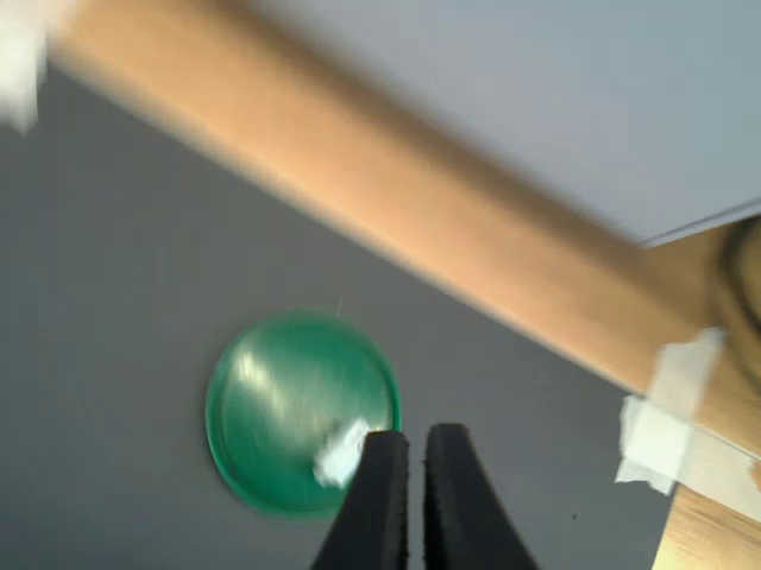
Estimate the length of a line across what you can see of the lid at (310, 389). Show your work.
Real size ≈ 8.9 cm
Opposite edges: (235, 493), (355, 330)
Size in pixels = √((355 − 235)² + (493 − 330)²) = 202 px
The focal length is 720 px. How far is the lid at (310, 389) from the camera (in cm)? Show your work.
Depth = focal length × real size ÷ size in pixels = 720 × 8.9 ÷ 202 = 31.7 cm
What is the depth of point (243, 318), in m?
0.330
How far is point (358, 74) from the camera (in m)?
0.363
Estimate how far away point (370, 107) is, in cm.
36.2
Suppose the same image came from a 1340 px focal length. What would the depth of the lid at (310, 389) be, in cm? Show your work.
Depth = focal length × real size ÷ size in pixels = 1340 × 8.9 ÷ 202 = 59.0 cm
